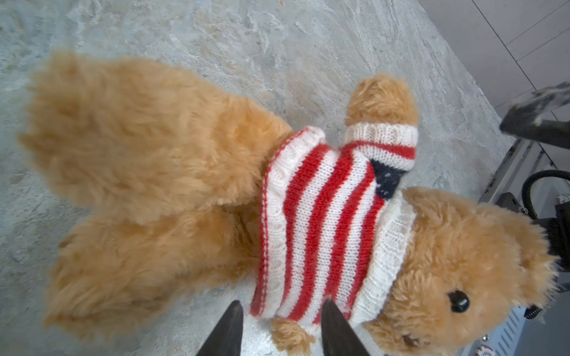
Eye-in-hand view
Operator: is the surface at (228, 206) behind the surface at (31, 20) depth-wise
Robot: No
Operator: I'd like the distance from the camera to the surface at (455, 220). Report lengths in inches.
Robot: 5.3 in
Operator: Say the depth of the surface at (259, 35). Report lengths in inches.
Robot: 11.4 in
